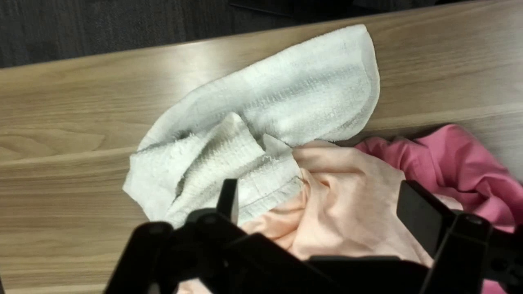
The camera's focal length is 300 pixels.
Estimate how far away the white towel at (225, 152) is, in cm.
30.8
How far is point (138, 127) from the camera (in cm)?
34.5
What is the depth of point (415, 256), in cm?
25.0
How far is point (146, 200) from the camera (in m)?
0.310
